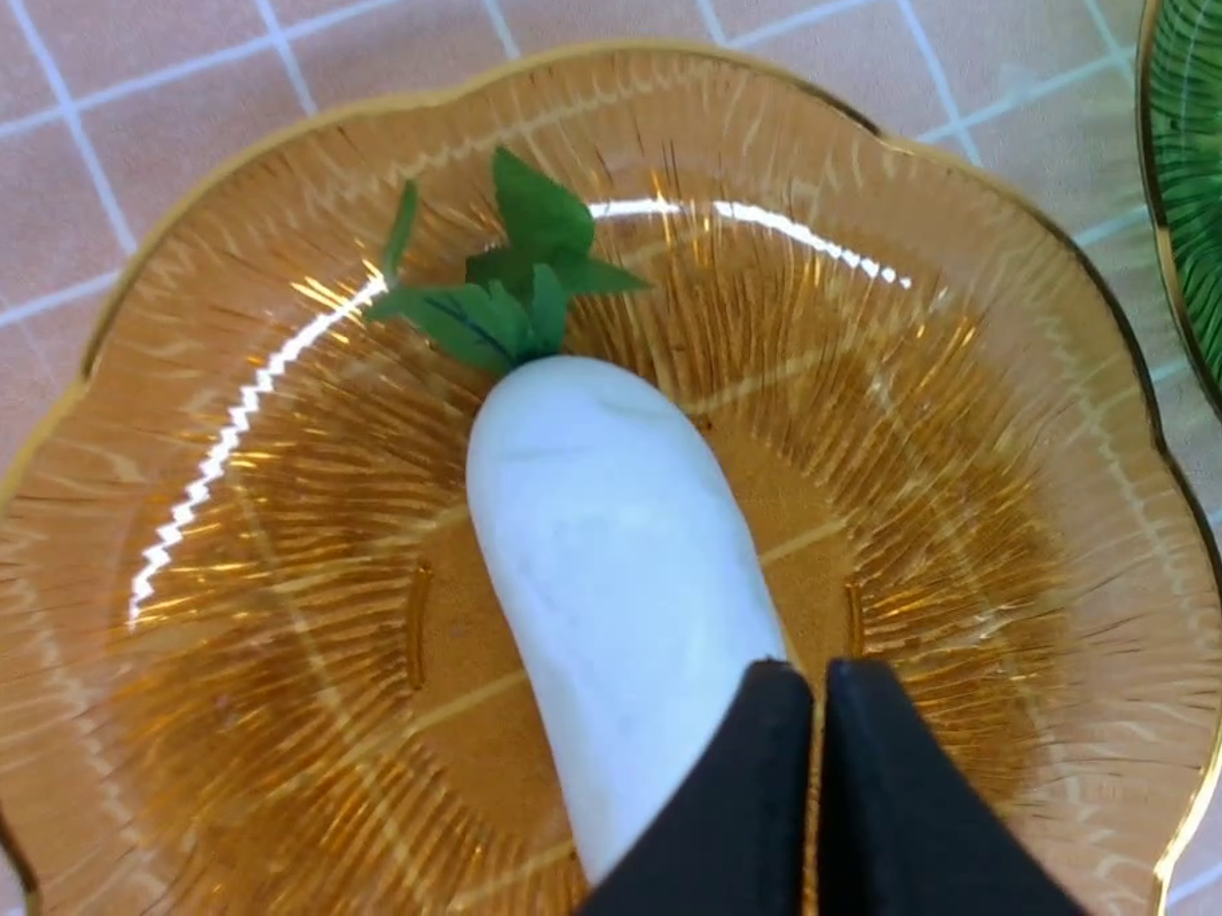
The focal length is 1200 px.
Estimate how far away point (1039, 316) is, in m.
0.277
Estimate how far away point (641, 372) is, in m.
0.285
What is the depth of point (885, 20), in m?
0.314
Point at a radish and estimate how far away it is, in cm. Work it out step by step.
Pixel: (617, 546)
Edges: (479, 541), (711, 451)
Size in the image = sqrt((711 - 479)^2 + (541 - 451)^2) = 249 px
Real size ≈ 4.9 cm
Depth = focal length * real size / size in the image = 1200 * 4.9 / 249 = 23.6 cm
